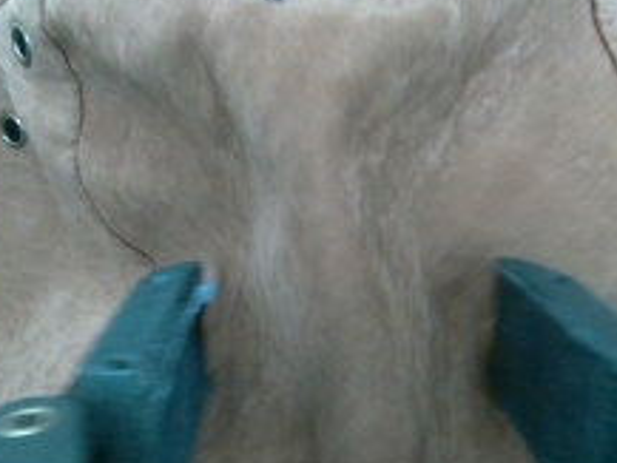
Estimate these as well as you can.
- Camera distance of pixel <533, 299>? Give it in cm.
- Looks like 8.6 cm.
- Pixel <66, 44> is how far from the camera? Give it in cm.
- About 9.6 cm from the camera.
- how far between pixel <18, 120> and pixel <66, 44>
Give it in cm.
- Somewhere around 3.1 cm.
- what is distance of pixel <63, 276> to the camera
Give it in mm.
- It's roughly 120 mm from the lens.
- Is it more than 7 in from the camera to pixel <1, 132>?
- no
